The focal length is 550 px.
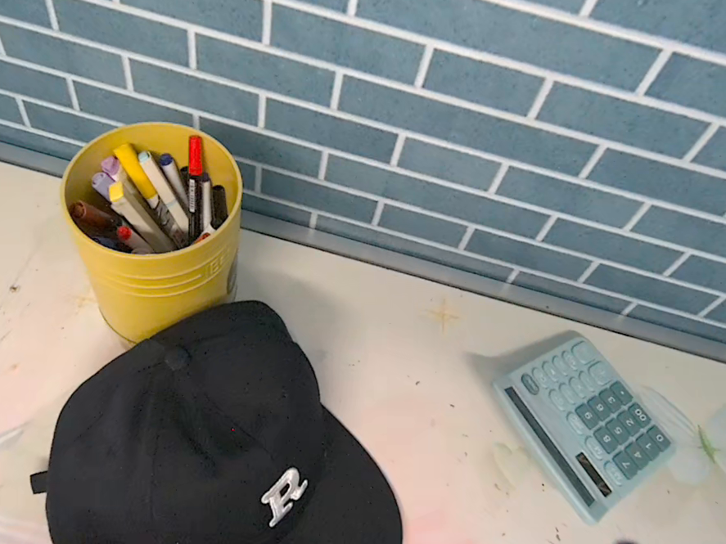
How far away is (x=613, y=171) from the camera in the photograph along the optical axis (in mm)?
483

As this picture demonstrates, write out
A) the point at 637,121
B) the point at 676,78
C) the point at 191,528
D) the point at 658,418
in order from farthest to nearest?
1. the point at 658,418
2. the point at 637,121
3. the point at 676,78
4. the point at 191,528

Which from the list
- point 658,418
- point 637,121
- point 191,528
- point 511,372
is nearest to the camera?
point 191,528

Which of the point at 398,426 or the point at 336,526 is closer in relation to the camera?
the point at 336,526

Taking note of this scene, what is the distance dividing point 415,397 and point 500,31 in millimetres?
288

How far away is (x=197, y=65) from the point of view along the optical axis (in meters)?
0.462

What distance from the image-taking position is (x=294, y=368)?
0.389 metres

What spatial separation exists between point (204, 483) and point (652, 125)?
0.406 meters

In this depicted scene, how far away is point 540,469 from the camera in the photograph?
19.30 inches

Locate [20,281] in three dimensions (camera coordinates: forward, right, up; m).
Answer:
(0.475, -0.312, -0.009)

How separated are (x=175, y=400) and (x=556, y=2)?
0.354 metres

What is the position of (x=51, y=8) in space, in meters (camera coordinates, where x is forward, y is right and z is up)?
(0.440, -0.265, 0.208)

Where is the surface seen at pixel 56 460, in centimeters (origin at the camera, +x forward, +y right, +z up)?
(33.9, -19.7, -11.2)

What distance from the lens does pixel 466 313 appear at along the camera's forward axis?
0.560 m

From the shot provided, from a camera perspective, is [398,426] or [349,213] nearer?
[398,426]

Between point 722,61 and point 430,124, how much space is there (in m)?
0.204

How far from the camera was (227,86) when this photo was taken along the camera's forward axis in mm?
474

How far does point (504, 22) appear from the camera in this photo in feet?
1.309

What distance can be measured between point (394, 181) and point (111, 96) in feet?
0.921

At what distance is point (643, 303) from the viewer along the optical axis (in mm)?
601

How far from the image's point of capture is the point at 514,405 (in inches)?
18.52

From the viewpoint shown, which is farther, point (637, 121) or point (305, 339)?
point (305, 339)

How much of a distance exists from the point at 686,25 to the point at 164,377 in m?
0.408
